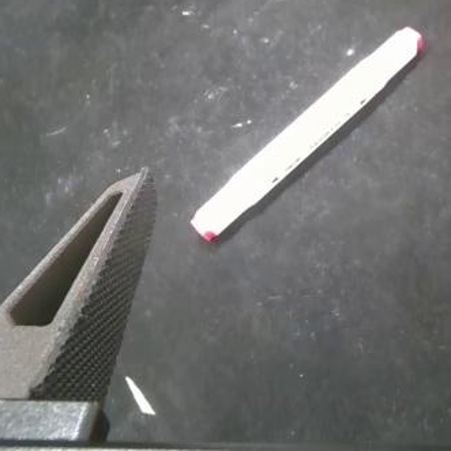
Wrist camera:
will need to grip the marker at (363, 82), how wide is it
1.8cm
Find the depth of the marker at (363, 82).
22.2cm
